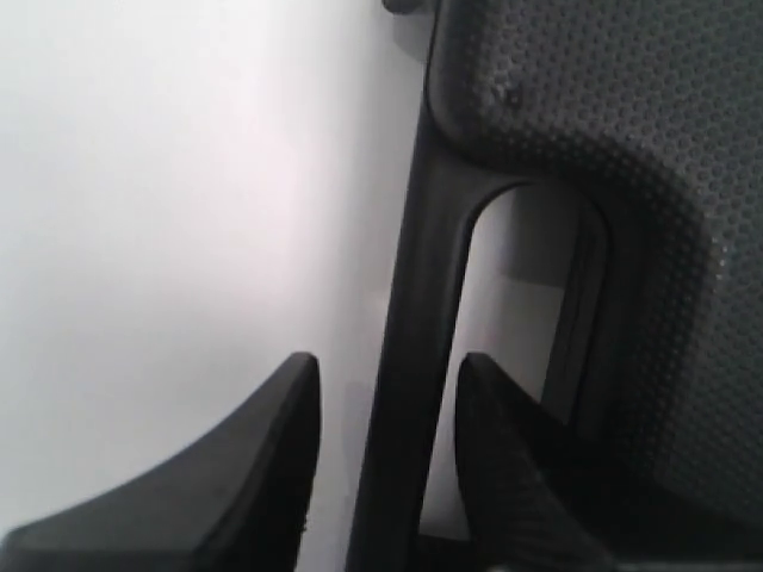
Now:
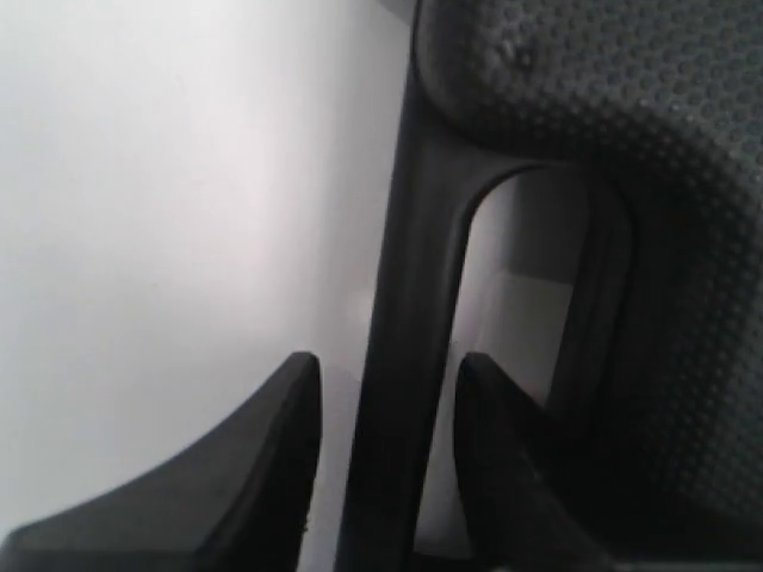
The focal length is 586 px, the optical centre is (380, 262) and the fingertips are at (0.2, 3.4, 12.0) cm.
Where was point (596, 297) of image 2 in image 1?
[581, 295]
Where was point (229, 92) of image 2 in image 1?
[260, 116]
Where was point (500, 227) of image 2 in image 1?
[499, 235]
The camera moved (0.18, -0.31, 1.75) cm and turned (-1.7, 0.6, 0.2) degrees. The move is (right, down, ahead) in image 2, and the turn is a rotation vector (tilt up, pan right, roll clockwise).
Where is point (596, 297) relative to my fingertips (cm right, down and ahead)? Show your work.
Match in image 1: (581, 295)
Lens distortion: small
Without the rotation = (581, 295) rotated by (1.7, -0.6, -0.2) degrees = (574, 277)
Parallax in x = 574 − 596 = -22 px
Pixels from centre = 574 − 380 = 194 px
Depth = (focal length × move right − pixels from centre × move ahead) ÷ parallax = (586 × 0.18 − 194 × 1.75) ÷ (-22) = (105.48 − 339.5) ÷ (-22) = -234.02 ÷ (-22) = 10.6 cm
Right of the camera = (x − centre x) × depth ÷ focal length = (596 − 380) × 10.6 ÷ 586 = 3.9 cm
Down from the camera = (y − centre y) × depth ÷ focal length = (297 − 262) × 10.6 ÷ 586 = 0.6 cm
From the fingertips = (right, down, depth) − fingertips = (3.9, 0.6, 10.6) − (0.2, 3.4, 12.0) = (3.7, -2.8, -1.4) cm
Would the fingertips close on that exact spot? no
